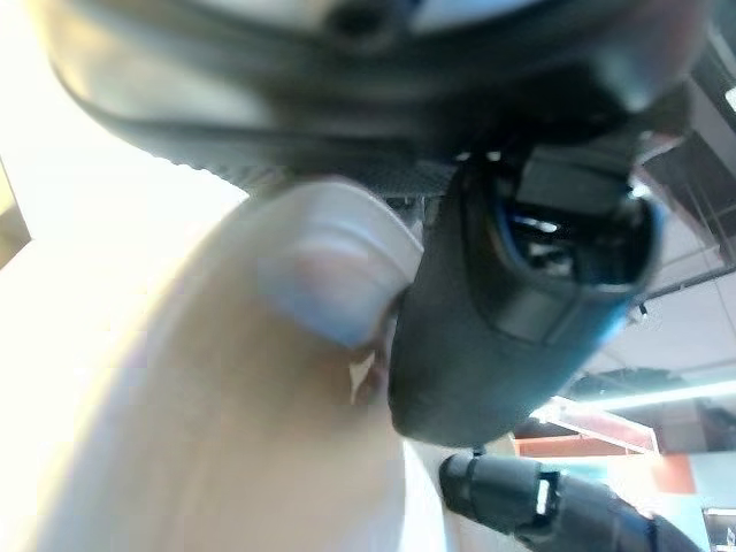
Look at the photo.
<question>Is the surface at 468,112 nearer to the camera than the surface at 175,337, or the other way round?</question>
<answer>the surface at 468,112</answer>
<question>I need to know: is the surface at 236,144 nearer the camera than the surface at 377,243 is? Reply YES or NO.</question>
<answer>YES</answer>
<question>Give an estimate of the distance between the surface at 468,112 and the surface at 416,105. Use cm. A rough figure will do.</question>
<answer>about 1 centimetre</answer>
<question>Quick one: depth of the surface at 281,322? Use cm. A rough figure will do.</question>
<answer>about 11 centimetres</answer>
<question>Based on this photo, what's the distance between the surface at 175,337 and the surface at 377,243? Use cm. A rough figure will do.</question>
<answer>about 7 centimetres</answer>
